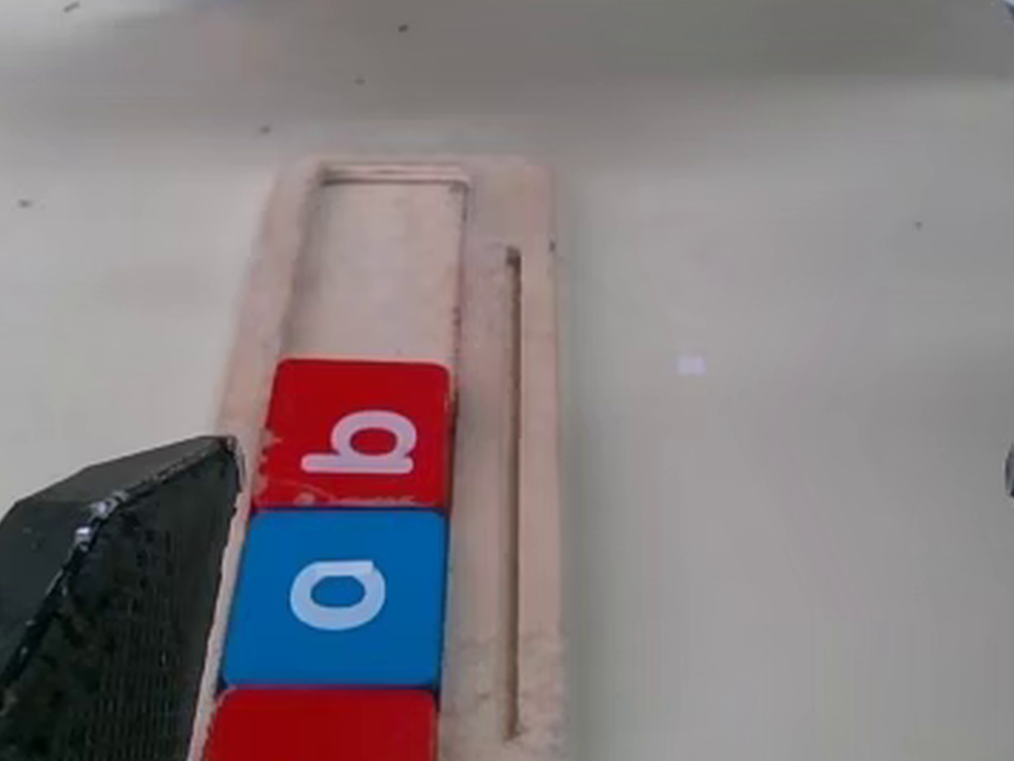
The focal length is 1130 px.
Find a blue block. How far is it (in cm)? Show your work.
Location: (343, 591)
Opposite edges: (235, 597), (443, 600)
Span in the image = sqrt((443 - 235)^2 + (600 - 597)^2) = 208 px
True span: about 3.1 cm
Depth = focal length * true span / span in the image = 1130 * 3.1 / 208 = 16.8 cm
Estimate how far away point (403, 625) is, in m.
0.164
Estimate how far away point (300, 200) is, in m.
0.232
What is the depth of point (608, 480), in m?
0.193
